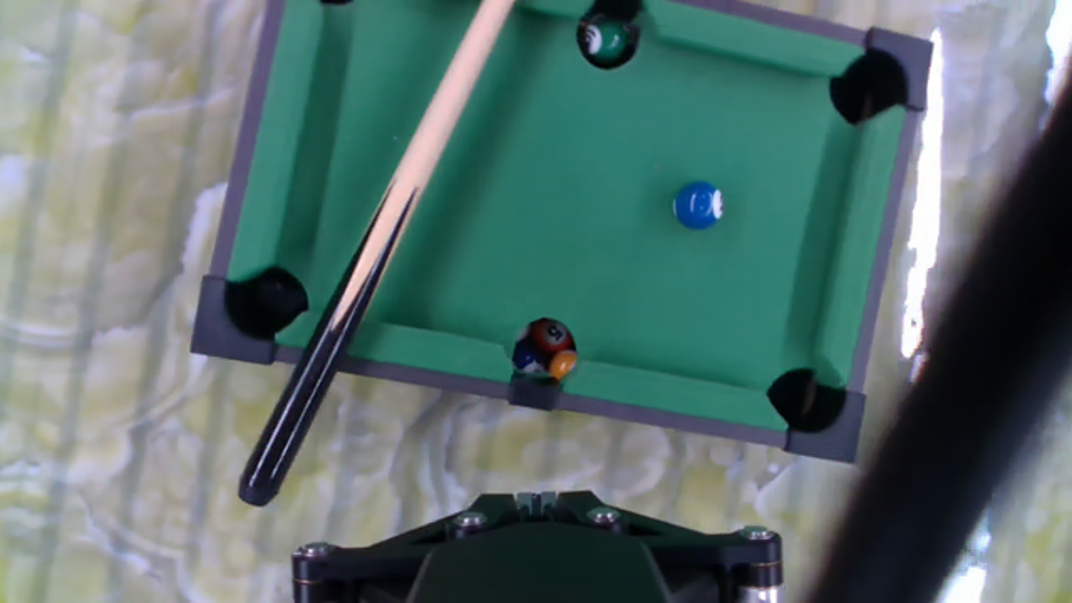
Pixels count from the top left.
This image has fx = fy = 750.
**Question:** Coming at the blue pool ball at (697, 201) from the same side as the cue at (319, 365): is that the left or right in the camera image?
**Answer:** Left.

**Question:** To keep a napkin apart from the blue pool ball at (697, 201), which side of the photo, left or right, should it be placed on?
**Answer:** Left.

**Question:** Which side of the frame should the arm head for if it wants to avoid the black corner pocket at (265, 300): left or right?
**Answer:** Right.

